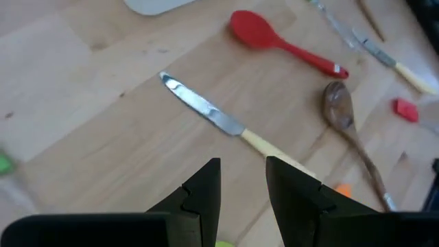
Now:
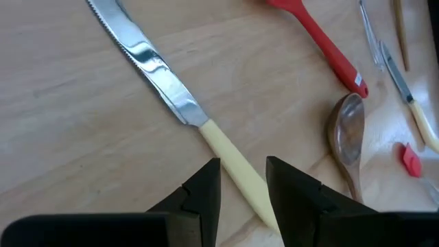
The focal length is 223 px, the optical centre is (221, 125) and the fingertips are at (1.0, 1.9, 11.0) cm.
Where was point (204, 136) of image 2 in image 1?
[245, 138]
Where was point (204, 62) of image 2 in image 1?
[232, 96]
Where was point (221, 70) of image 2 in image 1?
[242, 97]
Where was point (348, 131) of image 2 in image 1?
[339, 106]
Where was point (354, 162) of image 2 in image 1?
[350, 125]
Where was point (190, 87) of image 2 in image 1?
[229, 113]
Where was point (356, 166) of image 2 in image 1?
[353, 128]
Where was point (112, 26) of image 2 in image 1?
[182, 97]
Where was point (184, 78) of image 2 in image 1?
[225, 110]
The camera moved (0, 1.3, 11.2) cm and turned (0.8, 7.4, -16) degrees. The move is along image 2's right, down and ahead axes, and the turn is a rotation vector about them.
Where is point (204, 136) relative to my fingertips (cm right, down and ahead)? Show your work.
Match in image 1: (245, 138)
Lens distortion: small
Without the rotation = (245, 138) rotated by (-0.8, -7.4, 16) degrees = (212, 143)
Shift in x = 212 - 204 = 8 px, too small to triangulate
Depth by eye ≈ 14.6 cm
Right of the camera = (x - centre x) · depth / focal length = (204 - 221) · 14.6 / 223 = -1.1 cm
Down from the camera = (y - centre y) · depth / focal length = (136 - 125) · 14.6 / 223 = 0.7 cm
Offset = (right, down, depth) - fingertips = (-1.1, 0.7, 14.6) - (1.0, 1.9, 11.0) = (-2.1, -1.2, 3.6) cm
Between the fingers? no
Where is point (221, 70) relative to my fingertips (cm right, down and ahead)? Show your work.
Match in image 1: (242, 97)
Lens distortion: small
Without the rotation = (242, 97) rotated by (-0.8, -7.4, 16) degrees = (220, 103)
Shift in y = 103 - 70 = 33 px
Pixels from centre = 103 - 125 = -22 px
Depth = (focal length · move down - pixels from centre · move ahead) / shift = (223 · 1.3 - (-22) · 11.2) / 33 = (289.9 - (-246.4)) / 33 = 536.3 / 33 = 16.3 cm
Right of the camera = (x - centre x) · depth / focal length = (221 - 221) · 16.3 / 223 = 0.0 cm
Down from the camera = (y - centre y) · depth / focal length = (70 - 125) · 16.3 / 223 = -4.0 cm
Offset = (right, down, depth) - fingertips = (0.0, -4.0, 16.3) - (1.0, 1.9, 11.0) = (-1.0, -5.9, 5.3) cm
Between the fingers? no
